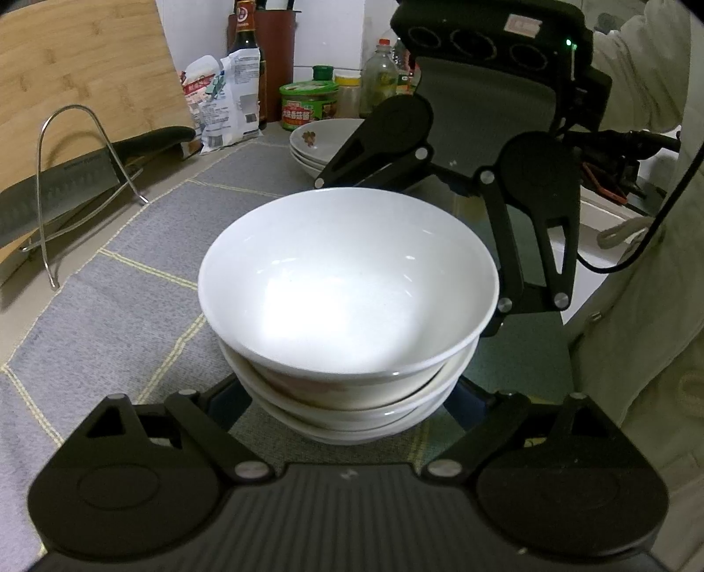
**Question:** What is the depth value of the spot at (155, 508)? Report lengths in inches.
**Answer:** The depth is 1.7 inches.

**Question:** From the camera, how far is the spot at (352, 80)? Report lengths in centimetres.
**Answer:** Estimated at 49.6 centimetres.

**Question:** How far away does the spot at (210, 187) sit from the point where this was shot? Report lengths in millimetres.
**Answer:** The depth is 344 millimetres.

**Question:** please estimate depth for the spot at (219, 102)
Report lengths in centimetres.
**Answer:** Approximately 39.7 centimetres.

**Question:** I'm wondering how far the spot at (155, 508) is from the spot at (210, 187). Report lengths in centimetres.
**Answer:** Just about 36.4 centimetres.

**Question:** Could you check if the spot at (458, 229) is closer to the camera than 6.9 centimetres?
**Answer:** No.

